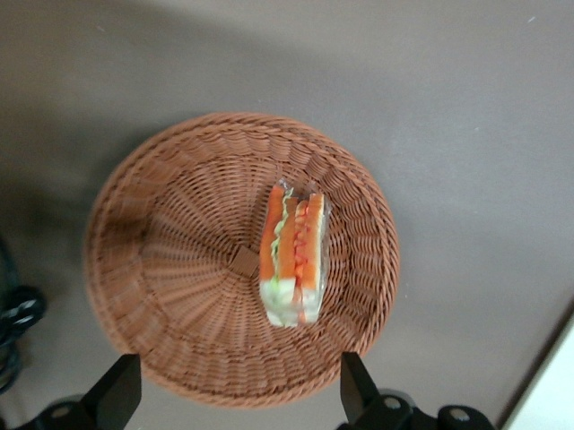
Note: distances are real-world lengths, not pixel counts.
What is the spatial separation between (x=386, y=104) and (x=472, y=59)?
0.094 m

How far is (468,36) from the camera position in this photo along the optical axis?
335 mm

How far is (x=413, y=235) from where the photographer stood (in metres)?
0.377

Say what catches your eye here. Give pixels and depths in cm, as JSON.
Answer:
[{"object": "basket", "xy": [170, 269], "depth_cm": 35.5}, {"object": "sandwich", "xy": [292, 254], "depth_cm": 25.7}]

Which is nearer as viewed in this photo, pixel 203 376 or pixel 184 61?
pixel 184 61

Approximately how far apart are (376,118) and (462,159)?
103mm

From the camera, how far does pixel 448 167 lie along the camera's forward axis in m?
0.363

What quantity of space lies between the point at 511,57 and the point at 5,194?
51.8cm

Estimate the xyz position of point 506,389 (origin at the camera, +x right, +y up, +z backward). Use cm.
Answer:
(27.0, -21.2, -43.0)

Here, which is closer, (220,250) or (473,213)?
(220,250)

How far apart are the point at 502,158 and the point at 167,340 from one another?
39.9cm

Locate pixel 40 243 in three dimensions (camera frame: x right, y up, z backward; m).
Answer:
(-0.255, -0.024, -0.354)

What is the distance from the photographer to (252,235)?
34.9cm

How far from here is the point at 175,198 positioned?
33.7 cm

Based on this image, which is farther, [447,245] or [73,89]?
[447,245]

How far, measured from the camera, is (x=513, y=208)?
0.377 meters

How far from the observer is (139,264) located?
1.146ft

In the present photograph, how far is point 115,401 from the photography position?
0.387 feet
